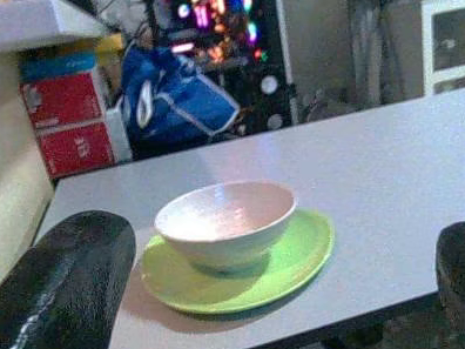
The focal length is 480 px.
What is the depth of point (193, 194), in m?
0.555
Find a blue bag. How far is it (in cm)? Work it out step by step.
Position in the image: (174, 106)
Edge pixels: (124, 94), (232, 98)
Size in the image = √((232 − 124)² + (98 − 94)²) = 108 px
Physical size ≈ 24.8 cm
Distance from the camera = focal length × physical size ÷ size in the image = 480 × 24.8 ÷ 108 = 110.2 cm
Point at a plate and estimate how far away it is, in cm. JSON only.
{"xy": [187, 288], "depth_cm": 47.2}
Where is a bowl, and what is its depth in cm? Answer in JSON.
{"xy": [223, 226], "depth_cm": 54.7}
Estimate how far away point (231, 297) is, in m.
0.444
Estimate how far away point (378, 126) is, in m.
0.911
